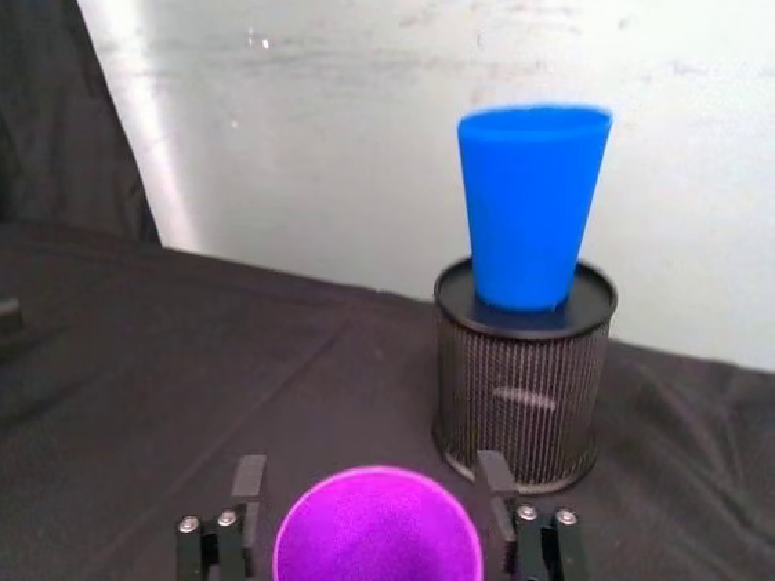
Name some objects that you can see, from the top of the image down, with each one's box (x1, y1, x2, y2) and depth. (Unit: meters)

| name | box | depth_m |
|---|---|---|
| blue cup | [457, 105, 612, 312] | 0.212 |
| black mesh container | [434, 261, 616, 494] | 0.244 |

